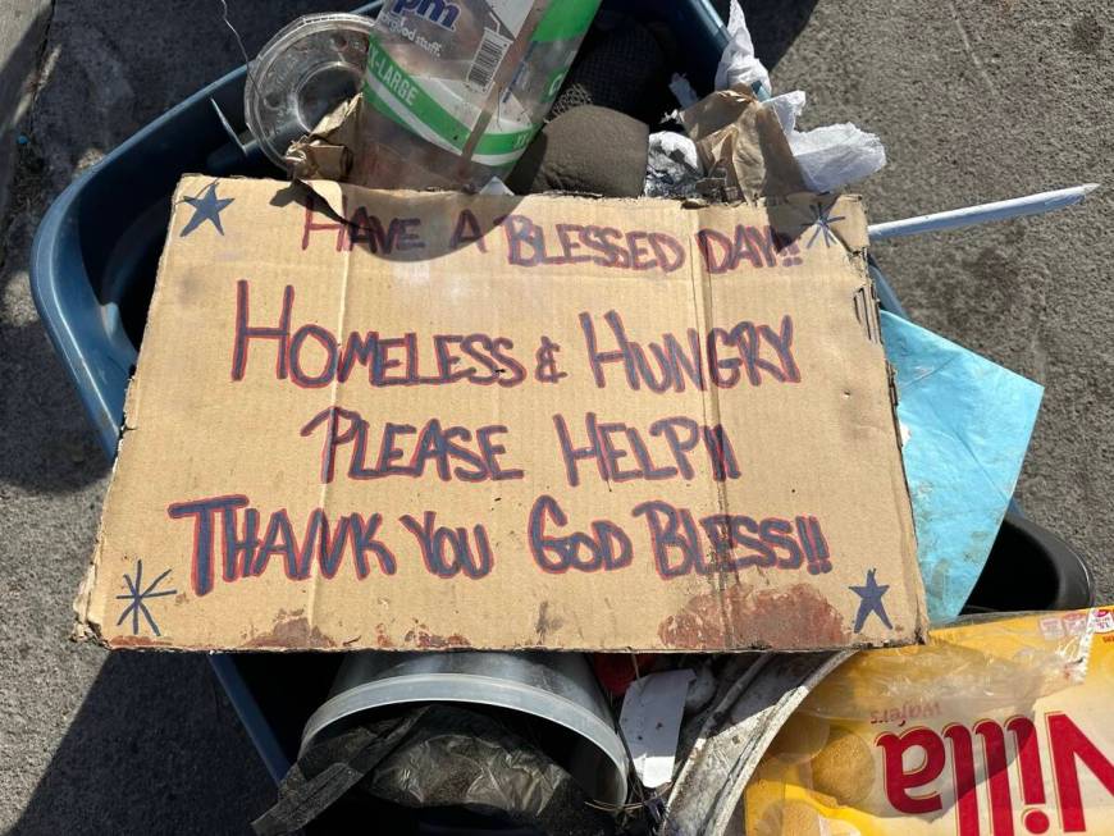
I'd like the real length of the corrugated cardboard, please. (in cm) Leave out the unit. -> 39.6
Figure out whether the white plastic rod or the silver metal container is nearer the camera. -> silver metal container
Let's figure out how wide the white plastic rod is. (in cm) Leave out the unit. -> 1.1
